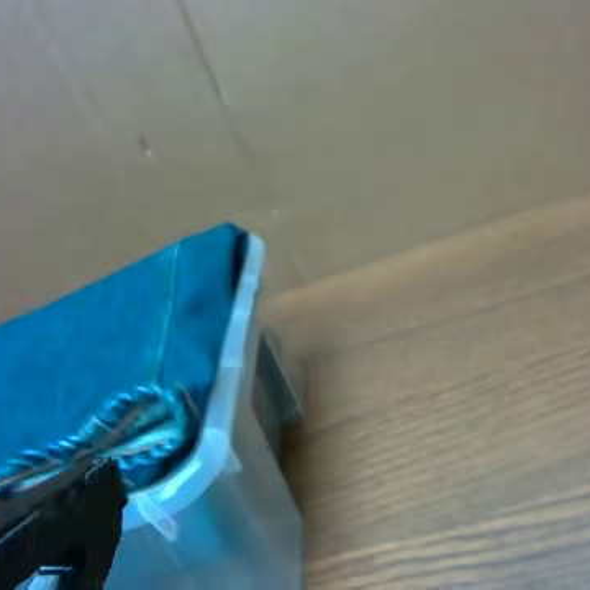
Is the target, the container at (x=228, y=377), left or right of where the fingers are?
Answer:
left
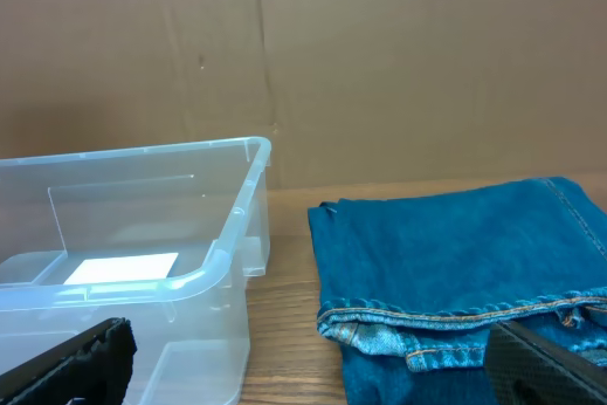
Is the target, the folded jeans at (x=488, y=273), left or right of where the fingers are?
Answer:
right
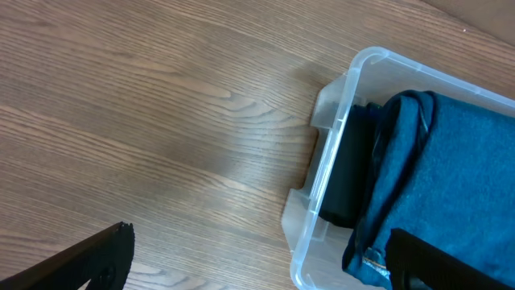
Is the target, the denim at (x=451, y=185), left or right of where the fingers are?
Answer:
right
